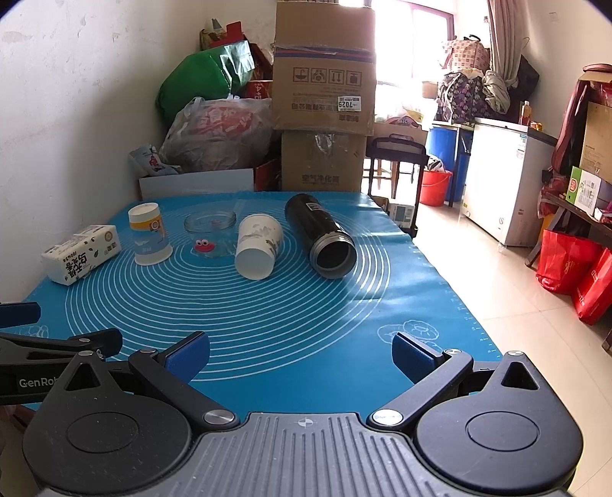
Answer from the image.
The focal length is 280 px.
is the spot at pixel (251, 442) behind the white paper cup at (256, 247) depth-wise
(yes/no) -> No
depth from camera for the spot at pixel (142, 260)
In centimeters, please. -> About 39.3cm
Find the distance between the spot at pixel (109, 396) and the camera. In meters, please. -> About 0.056m
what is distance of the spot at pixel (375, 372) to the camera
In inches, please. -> About 9.5in
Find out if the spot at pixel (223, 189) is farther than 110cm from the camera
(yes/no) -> No
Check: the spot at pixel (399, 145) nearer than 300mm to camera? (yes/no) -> No
